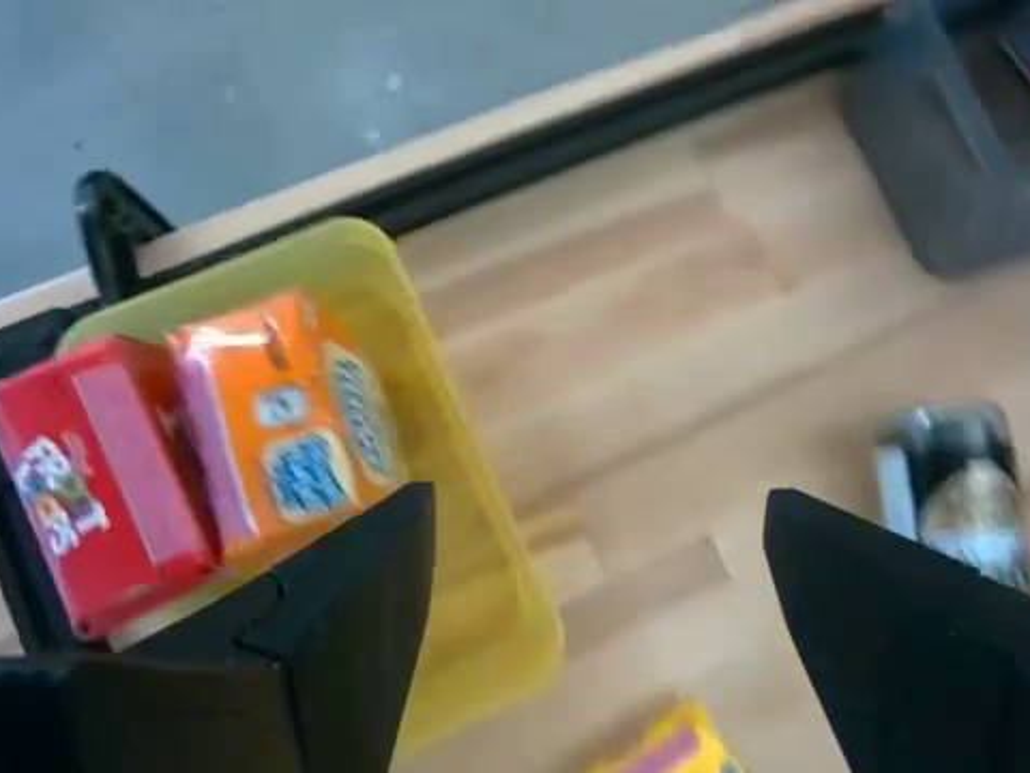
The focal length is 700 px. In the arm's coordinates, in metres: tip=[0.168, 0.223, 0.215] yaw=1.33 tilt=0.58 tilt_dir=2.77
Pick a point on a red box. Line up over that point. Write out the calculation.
Red box: at (86, 494)
Spot straight below the gripper: (526, 540)
Error right in the image ≈ -0.123 m
Error up in the image ≈ 0.010 m
Image right, in the arm's axes = (cos(yaw), sin(yaw)) = (cos(1.33), sin(1.33)) = (0.238, 0.971)
Image up, in the arm's axes = (-sin(yaw), cos(yaw)) = (-0.971, 0.238)
Move = error right × image right + error up × image up = -0.123 × (0.238, 0.971) + 0.010 × (-0.971, 0.238) = (-0.039, -0.117) m
Target = tip + move = (0.168, 0.223) + (-0.039, -0.117) = (0.129, 0.106) m
Distance to move = √((-0.039)² + (-0.117)²) = 0.123 m
Lined up already (within 0.02 m)? 0.123 ≥ 0.02, so no
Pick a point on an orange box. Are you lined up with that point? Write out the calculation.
Orange box: at (288, 432)
Spot straight below the gripper: (526, 540)
Error right in the image ≈ -0.070 m
Error up in the image ≈ 0.026 m
Image right, in the arm's axes = (cos(yaw), sin(yaw)) = (cos(1.33), sin(1.33)) = (0.238, 0.971)
Image up, in the arm's axes = (-sin(yaw), cos(yaw)) = (-0.971, 0.238)
Move = error right × image right + error up × image up = -0.070 × (0.238, 0.971) + 0.026 × (-0.971, 0.238) = (-0.042, -0.062) m
Target = tip + move = (0.168, 0.223) + (-0.042, -0.062) = (0.126, 0.161) m
Distance to move = √((-0.042)² + (-0.062)²) = 0.075 m
Lined up (within 0.02 m)? 0.075 ≥ 0.02, so no
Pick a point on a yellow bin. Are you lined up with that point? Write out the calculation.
Yellow bin: at (460, 540)
Spot straight below the gripper: (526, 540)
Error right in the image ≈ -0.029 m
Error up in the image ≈ 0.001 m
Image right, in the arm's axes = (cos(yaw), sin(yaw)) = (cos(1.33), sin(1.33)) = (0.238, 0.971)
Image up, in the arm's axes = (-sin(yaw), cos(yaw)) = (-0.971, 0.238)
Move = error right × image right + error up × image up = -0.029 × (0.238, 0.971) + 0.001 × (-0.971, 0.238) = (-0.008, -0.028) m
Target = tip + move = (0.168, 0.223) + (-0.008, -0.028) = (0.160, 0.195) m
Distance to move = √((-0.008)² + (-0.028)²) = 0.029 m
Lined up (within 0.02 m)? 0.029 ≥ 0.02, so no
